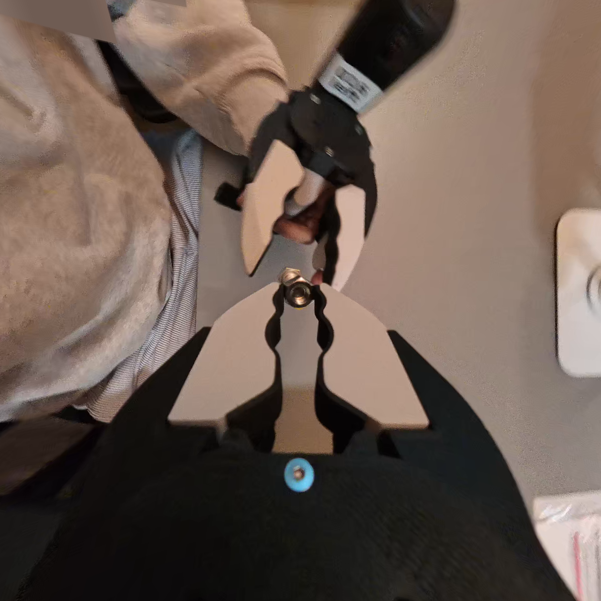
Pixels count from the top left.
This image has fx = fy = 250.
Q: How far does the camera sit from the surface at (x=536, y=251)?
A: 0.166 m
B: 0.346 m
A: B
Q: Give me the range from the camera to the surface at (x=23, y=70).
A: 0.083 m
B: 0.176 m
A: B
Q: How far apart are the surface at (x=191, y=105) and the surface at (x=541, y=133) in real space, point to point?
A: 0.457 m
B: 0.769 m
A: A
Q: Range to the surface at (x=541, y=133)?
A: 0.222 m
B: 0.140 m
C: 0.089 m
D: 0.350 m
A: D
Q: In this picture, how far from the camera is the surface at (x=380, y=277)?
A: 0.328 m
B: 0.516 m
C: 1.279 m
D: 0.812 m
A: A
